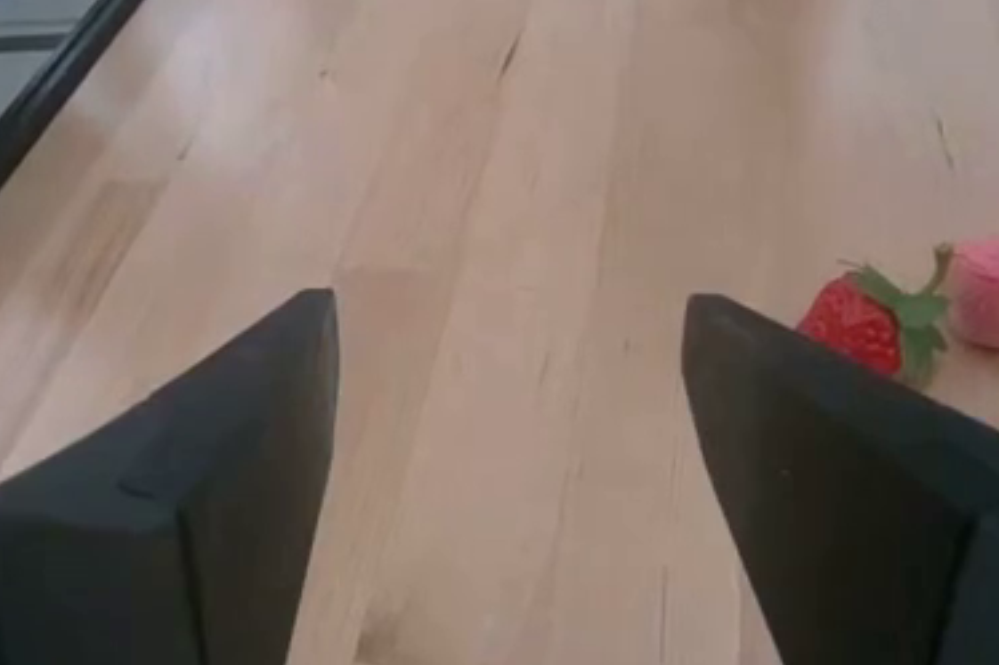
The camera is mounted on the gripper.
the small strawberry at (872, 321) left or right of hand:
right
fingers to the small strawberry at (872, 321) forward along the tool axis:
11.4 cm
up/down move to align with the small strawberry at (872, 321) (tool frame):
5.5 cm down
